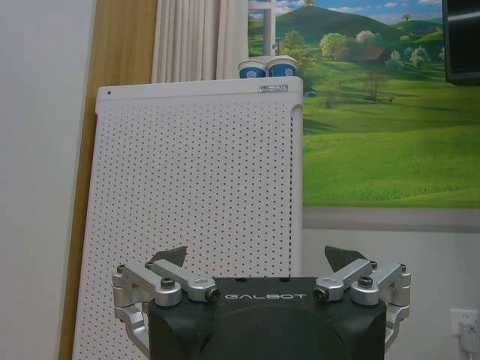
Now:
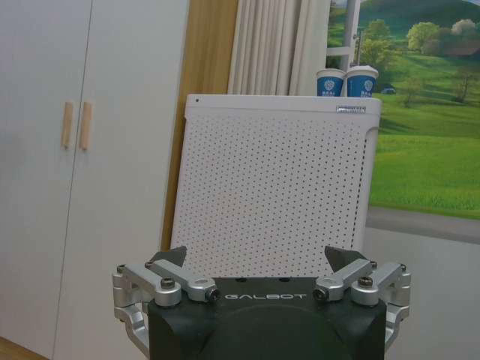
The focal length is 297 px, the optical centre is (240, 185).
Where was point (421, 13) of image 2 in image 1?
[329, 26]
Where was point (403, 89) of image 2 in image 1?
[323, 91]
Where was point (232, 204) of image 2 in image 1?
[154, 203]
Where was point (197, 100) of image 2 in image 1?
[109, 93]
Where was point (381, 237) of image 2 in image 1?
[321, 237]
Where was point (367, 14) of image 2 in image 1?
[283, 27]
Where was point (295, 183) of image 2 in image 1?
[223, 170]
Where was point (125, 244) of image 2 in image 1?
[20, 271]
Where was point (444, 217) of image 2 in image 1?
[376, 209]
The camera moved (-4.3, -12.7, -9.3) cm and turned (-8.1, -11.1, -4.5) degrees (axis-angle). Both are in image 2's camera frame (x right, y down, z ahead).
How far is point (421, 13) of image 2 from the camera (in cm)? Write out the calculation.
Same point in image 1: (329, 26)
Lens distortion: small
Without the rotation = (329, 26) rotated by (8.1, 11.1, 4.5) degrees = (426, -40)
Shift in y = -40 - 13 = -53 px
Pixels from centre = -40 - 185 = -225 px
Depth = (focal length · move down - pixels from centre · move ahead) / shift = (297 · (-12.7) - (-225) · (-9.3)) / (-53) = (-3771.9 - 2092.5) / (-53) = -5864.4 / (-53) = 110.6 cm
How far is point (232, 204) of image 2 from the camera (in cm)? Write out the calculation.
Same point in image 1: (154, 203)
Lens distortion: small
Without the rotation = (154, 203) rotated by (8.1, 11.1, 4.5) degrees = (214, 157)
Shift in y = 157 - 204 = -47 px
Pixels from centre = 157 - 185 = -28 px
Depth = (focal length · move down - pixels from centre · move ahead) / shift = (297 · (-12.7) - (-28) · (-9.3)) / (-47) = (-3771.9 - 260.4) / (-47) = -4032.3 / (-47) = 85.8 cm
